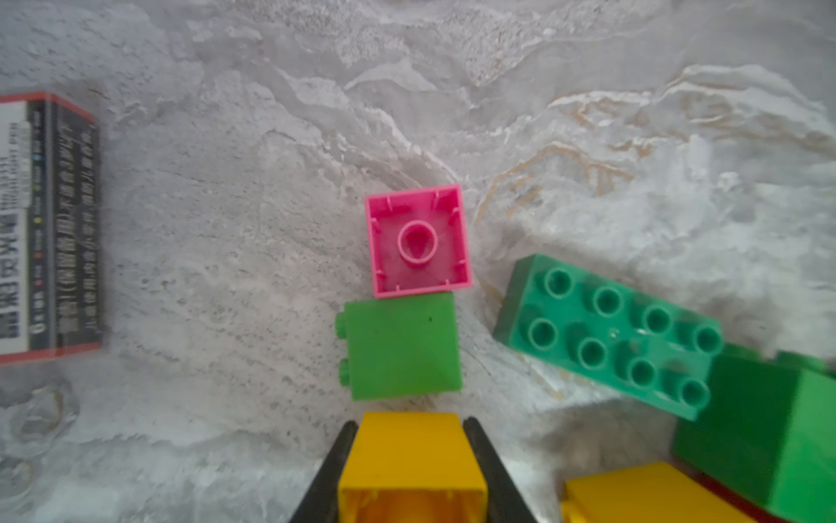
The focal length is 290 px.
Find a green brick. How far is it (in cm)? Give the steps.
Pixel: (619, 336)
Edge pixels: (593, 379), (630, 288)
Size in the image = √((630 − 593)² + (379 − 288)²) = 98 px
Physical size ≈ 3.0 cm
Distance = focal length × physical size / size in the image = 290 × 3.0 / 98 = 8.9 cm
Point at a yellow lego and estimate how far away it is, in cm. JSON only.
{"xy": [410, 493], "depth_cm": 6.1}
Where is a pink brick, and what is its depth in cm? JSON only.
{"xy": [402, 244], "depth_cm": 9.7}
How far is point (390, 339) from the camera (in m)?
0.100
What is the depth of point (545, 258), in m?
0.098
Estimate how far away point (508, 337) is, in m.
0.097
